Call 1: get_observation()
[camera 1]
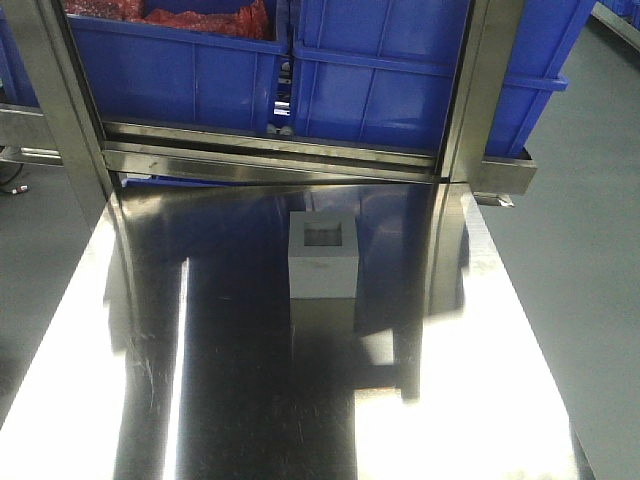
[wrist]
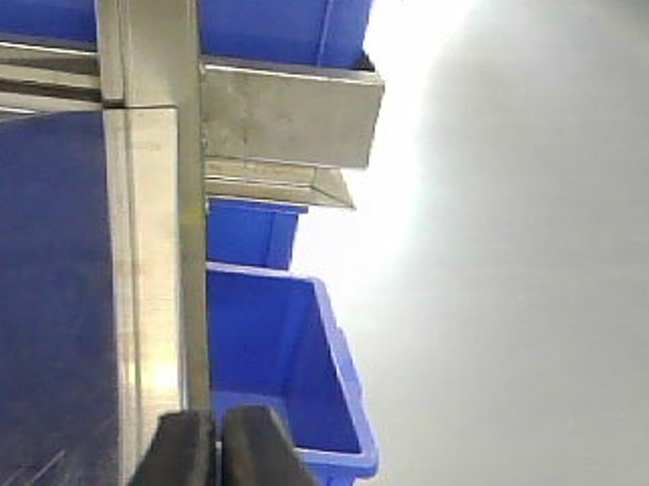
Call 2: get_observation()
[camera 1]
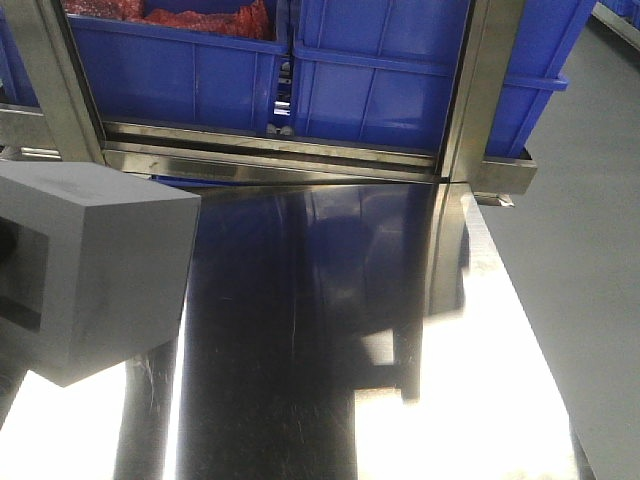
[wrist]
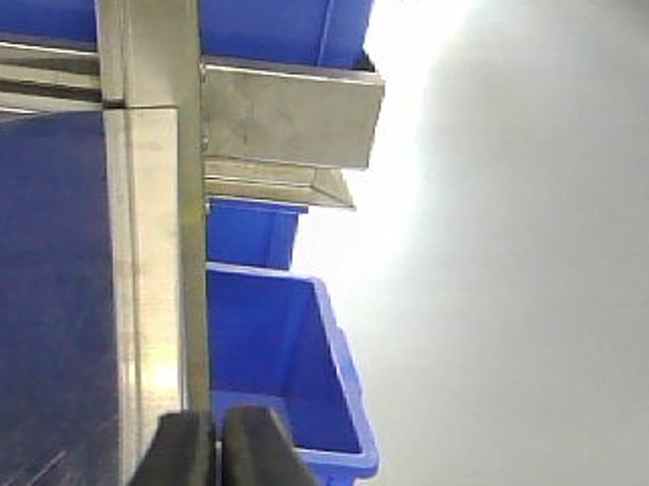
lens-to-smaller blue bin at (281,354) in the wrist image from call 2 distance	1.251 metres
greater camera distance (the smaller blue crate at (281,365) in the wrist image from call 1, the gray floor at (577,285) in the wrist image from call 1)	the gray floor
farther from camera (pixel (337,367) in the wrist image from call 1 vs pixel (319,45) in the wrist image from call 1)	pixel (337,367) in the wrist image from call 1
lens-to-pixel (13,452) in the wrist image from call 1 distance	0.338 metres
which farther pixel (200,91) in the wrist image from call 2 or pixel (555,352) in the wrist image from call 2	pixel (555,352) in the wrist image from call 2
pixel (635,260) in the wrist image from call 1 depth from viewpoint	2.044 metres
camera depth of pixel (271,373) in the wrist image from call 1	1.267 metres
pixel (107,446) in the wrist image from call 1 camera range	0.343 metres
